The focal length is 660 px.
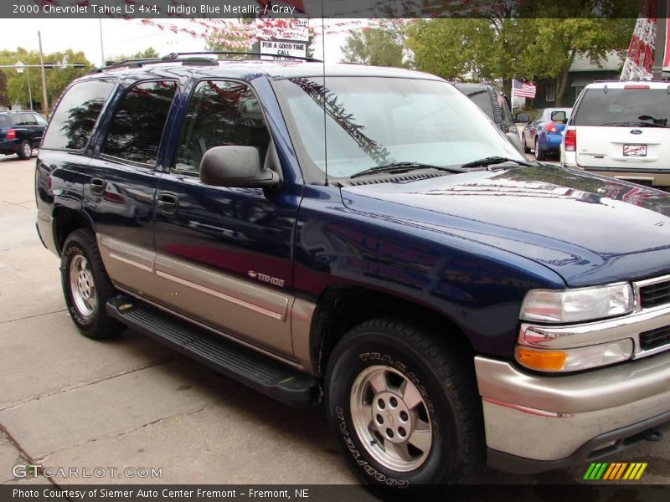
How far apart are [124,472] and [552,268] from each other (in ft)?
7.26

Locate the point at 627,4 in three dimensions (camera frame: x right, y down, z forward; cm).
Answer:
(1582, -1333, 3553)

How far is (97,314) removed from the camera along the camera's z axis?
189 inches

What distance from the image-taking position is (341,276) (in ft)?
9.18

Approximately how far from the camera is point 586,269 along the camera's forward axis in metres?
2.26

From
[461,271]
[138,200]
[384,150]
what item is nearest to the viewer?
[461,271]

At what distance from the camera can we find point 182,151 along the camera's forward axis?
3830 mm

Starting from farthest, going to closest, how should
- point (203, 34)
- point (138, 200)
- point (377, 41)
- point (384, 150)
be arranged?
point (203, 34)
point (377, 41)
point (138, 200)
point (384, 150)

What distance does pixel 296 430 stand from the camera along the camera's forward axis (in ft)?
11.7

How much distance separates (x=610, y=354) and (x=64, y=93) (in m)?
4.70

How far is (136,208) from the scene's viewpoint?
13.3ft

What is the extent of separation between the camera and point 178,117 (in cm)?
387

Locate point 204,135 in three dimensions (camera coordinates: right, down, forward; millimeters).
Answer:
(-737, -656, 3721)

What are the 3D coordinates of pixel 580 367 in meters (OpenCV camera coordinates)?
(0.85, 0.40, 2.27)

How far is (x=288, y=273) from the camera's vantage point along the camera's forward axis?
10.0 feet

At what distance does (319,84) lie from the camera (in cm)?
351

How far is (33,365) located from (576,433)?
3.69 metres

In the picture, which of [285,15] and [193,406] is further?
[285,15]

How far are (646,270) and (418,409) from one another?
103 centimetres

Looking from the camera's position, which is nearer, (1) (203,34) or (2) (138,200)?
(2) (138,200)

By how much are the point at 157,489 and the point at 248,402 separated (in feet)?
3.26

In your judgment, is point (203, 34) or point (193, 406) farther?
point (203, 34)

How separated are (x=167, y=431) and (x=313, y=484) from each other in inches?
38.5
